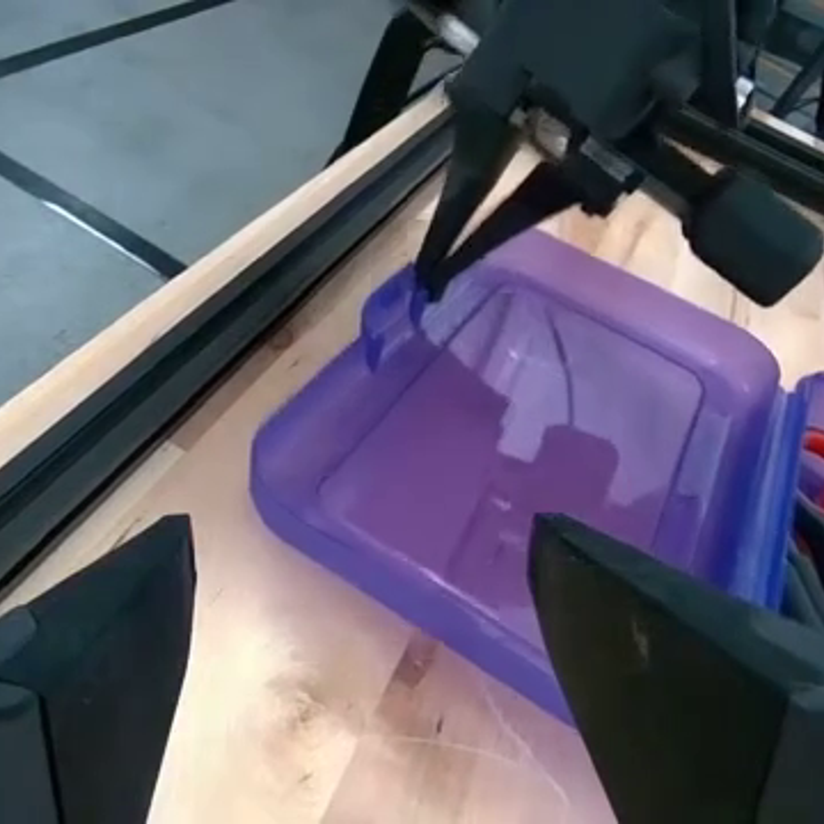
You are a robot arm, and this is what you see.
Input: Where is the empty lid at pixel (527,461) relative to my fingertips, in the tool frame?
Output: 71 millimeters to the right / 51 millimeters down / 152 millimeters forward
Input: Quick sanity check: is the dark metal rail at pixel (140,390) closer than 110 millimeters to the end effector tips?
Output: No
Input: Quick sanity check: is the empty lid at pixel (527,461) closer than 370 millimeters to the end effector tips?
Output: Yes
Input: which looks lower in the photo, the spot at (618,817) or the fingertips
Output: The spot at (618,817)
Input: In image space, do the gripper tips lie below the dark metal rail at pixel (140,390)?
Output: Yes
